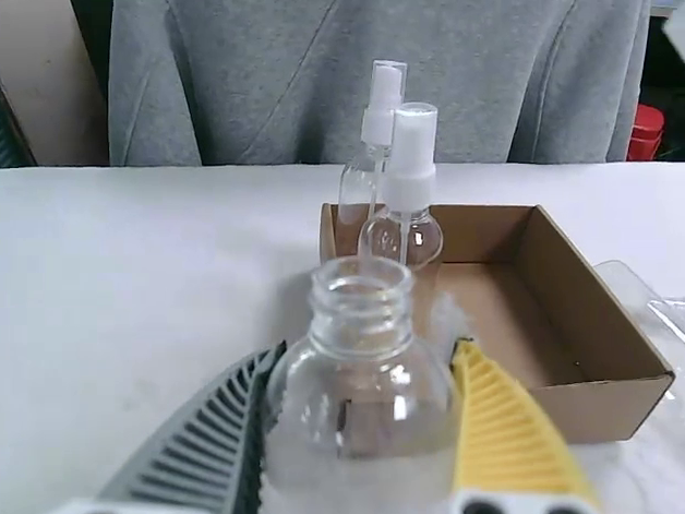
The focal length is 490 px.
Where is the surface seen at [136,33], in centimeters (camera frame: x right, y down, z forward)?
(-18.6, -20.2, 44.8)

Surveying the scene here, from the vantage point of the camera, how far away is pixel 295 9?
0.444m

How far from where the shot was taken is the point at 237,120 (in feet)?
1.695

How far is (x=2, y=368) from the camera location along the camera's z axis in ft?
1.004

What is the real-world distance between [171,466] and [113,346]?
250 millimetres

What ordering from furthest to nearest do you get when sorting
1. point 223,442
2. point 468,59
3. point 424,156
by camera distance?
point 468,59 → point 424,156 → point 223,442

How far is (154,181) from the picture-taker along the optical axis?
0.487 metres

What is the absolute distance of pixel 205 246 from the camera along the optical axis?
0.404 metres

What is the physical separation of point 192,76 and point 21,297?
26.0 cm

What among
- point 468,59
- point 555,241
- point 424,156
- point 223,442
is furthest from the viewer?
point 468,59

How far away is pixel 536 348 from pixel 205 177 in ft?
1.133

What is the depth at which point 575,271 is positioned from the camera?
1.082ft

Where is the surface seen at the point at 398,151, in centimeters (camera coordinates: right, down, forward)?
(2.7, -5.1, 23.7)

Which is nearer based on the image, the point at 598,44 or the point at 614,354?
the point at 614,354

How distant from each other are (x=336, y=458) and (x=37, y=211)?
1.417 ft

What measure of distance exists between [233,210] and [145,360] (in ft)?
0.574

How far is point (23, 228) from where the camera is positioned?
0.427 meters

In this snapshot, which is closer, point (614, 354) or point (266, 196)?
point (614, 354)

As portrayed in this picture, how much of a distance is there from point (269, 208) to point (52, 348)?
8.13 inches

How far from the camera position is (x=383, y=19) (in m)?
0.453

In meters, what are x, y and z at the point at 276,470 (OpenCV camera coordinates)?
(-0.017, 0.056, 0.130)

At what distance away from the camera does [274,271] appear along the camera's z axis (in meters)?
0.380

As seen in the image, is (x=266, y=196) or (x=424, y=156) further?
(x=266, y=196)
